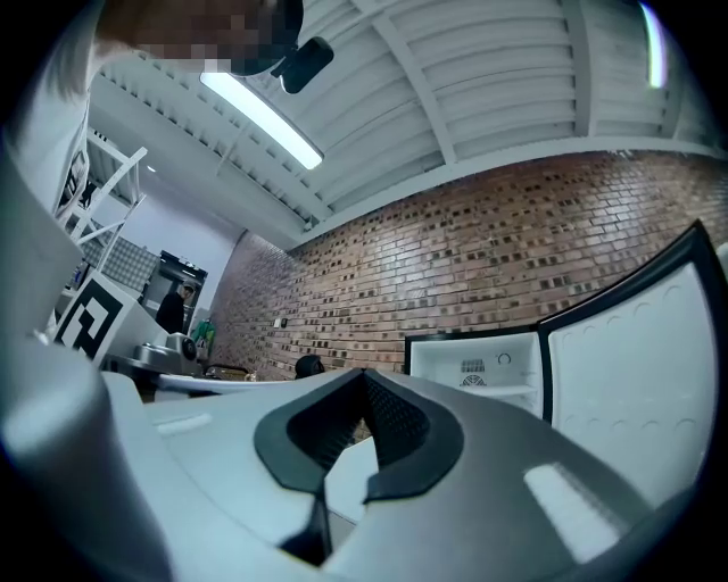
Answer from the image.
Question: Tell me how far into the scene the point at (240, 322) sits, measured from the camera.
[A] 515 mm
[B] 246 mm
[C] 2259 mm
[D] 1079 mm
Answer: C

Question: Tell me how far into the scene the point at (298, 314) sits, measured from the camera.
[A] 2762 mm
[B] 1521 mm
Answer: B

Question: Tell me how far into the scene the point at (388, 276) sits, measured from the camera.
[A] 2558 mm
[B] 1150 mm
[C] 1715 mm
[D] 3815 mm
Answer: B

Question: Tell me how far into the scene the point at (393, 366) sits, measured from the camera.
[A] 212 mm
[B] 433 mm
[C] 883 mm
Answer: C

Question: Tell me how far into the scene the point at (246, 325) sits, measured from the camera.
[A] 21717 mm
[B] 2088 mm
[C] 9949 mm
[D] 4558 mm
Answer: B

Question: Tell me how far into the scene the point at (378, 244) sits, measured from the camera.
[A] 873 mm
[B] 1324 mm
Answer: B

